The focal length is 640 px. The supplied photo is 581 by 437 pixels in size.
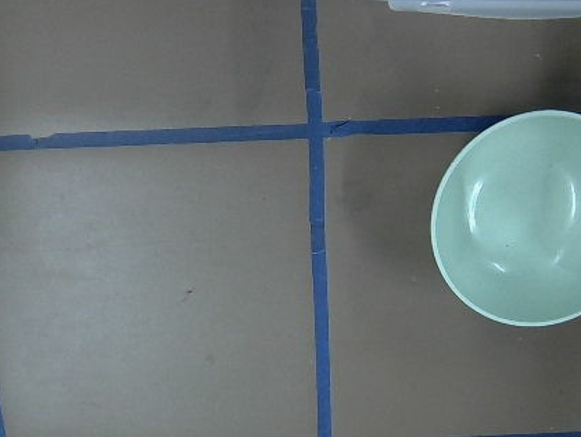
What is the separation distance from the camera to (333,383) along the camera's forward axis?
47.4 cm

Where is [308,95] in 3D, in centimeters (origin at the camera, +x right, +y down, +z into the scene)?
(1.2, -8.2, 43.7)

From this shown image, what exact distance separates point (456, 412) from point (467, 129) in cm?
21.1

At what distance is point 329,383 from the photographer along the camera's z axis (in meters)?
0.474

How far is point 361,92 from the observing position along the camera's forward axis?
436mm

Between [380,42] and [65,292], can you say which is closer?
[380,42]

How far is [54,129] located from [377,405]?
302 millimetres

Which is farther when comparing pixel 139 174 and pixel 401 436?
pixel 401 436

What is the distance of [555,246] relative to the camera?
0.441m

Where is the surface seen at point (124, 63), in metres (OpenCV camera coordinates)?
(-0.109, -0.102, 0.436)

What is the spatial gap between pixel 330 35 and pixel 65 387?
0.316 m

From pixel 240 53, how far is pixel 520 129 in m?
0.189

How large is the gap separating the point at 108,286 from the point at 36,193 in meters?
0.080

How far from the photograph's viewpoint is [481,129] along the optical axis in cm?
43.8

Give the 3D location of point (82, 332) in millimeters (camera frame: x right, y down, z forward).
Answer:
(-151, 83, 471)

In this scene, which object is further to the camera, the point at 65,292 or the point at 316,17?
the point at 65,292

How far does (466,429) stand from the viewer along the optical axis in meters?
0.478

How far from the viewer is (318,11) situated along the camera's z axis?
0.427 meters

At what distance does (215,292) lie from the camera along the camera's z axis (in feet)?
1.519

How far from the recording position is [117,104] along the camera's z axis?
44.1 centimetres

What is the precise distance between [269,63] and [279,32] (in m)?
0.020
